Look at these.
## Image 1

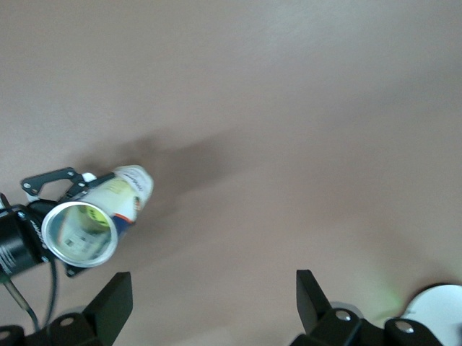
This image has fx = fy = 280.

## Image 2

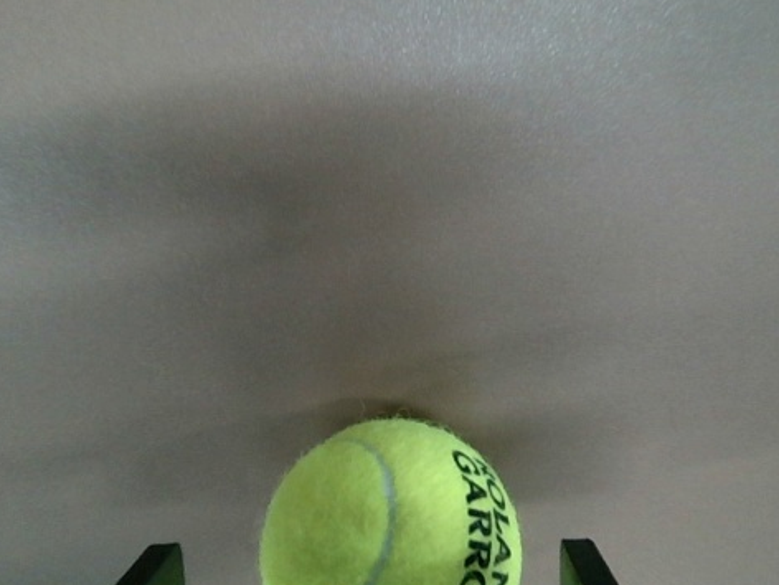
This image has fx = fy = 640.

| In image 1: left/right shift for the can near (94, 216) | 15 centimeters left |
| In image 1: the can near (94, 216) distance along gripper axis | 17 centimeters |
